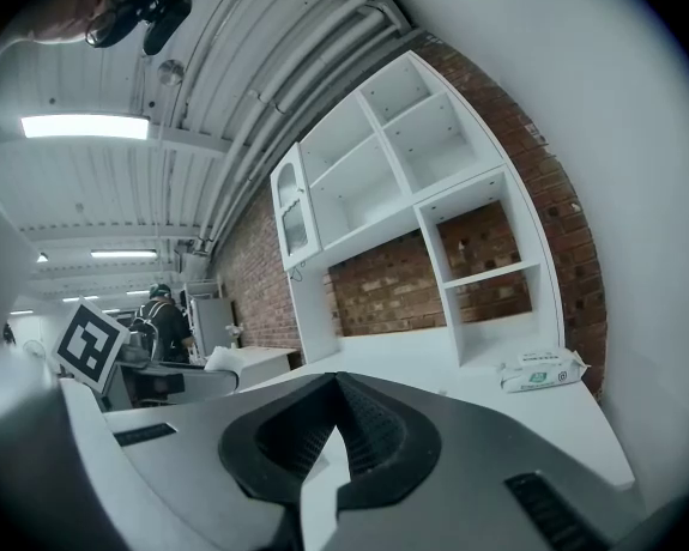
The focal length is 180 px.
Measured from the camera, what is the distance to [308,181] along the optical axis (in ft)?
2.653

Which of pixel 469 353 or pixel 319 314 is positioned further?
pixel 319 314

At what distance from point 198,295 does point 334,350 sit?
9.692ft

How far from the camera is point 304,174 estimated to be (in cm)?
80.5

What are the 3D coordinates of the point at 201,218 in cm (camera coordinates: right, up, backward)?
(-226.7, 92.8, -238.6)

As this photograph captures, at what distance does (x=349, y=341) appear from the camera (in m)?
0.958

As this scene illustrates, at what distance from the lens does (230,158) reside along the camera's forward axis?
128.8cm

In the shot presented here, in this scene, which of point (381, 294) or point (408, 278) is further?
point (381, 294)

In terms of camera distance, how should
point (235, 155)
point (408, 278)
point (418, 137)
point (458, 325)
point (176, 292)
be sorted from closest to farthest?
point (458, 325) → point (418, 137) → point (408, 278) → point (235, 155) → point (176, 292)

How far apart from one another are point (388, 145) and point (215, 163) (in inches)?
82.27

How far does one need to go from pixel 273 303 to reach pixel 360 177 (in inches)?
51.35

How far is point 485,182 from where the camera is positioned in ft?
1.265

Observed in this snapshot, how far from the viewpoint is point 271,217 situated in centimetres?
158.7

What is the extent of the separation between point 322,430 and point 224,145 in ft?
7.235

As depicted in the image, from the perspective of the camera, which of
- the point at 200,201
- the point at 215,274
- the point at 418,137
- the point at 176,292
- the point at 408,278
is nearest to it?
the point at 418,137

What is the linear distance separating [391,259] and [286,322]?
41.65 inches

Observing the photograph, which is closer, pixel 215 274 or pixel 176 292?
pixel 176 292

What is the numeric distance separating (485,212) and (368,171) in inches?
20.52

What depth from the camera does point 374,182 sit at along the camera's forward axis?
0.831m

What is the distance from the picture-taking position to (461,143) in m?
0.563

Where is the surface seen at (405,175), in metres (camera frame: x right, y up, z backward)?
(0.193, 0.318, -0.520)

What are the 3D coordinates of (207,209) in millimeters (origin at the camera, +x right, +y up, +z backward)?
(-1602, 797, -1770)

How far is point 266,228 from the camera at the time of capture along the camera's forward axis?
164.5cm
